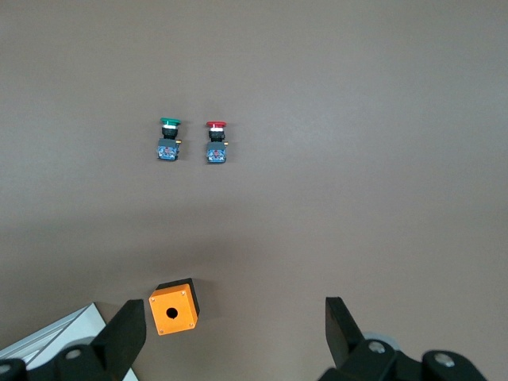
**Question:** Tell me how wide the orange box at [173, 302] is. Round it. Reply in plain English.
**Answer:** Somewhere near 8 centimetres.

**Question:** What's the depth to the orange box at [173, 302]? Round it. Reply in plain English.
**Answer:** It's 58 centimetres away.

